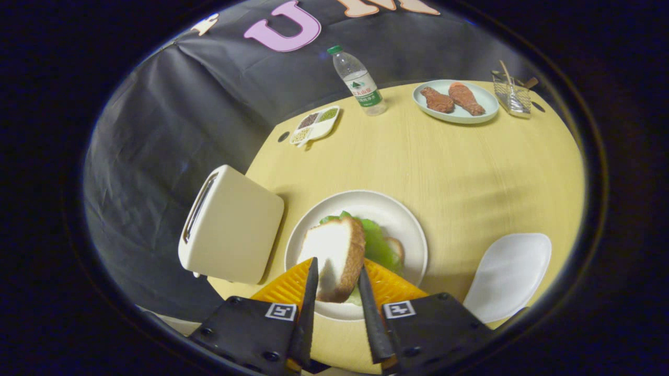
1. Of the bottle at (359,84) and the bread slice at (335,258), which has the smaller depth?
the bread slice
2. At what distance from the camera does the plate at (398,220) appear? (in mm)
about 218 millimetres
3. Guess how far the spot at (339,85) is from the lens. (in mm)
about 541 millimetres
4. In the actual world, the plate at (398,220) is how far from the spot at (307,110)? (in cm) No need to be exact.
about 70 centimetres
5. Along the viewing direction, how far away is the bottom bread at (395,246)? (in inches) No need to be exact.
about 7 inches
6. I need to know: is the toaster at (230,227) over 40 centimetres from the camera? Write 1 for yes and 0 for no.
0
